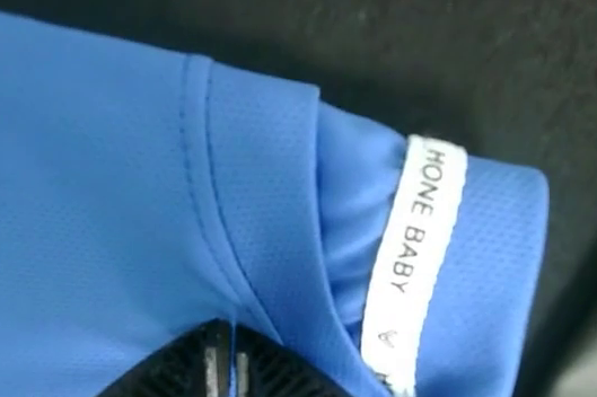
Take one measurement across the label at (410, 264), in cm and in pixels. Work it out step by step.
Real span ≈ 5.6 cm
Edges: (386, 383), (436, 140)
Apparent span = √((436 − 386)² + (383 − 140)²) = 248 px
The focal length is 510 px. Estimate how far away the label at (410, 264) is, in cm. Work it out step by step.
Distance = focal length × real span / apparent span = 510 × 5.6 / 248 = 11.5 cm
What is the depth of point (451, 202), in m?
0.11
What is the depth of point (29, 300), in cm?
12.4
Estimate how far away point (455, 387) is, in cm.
11.9
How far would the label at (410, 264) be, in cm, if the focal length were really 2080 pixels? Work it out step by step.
Distance = focal length × real span / apparent span = 2080 × 5.6 / 248 = 47.0 cm
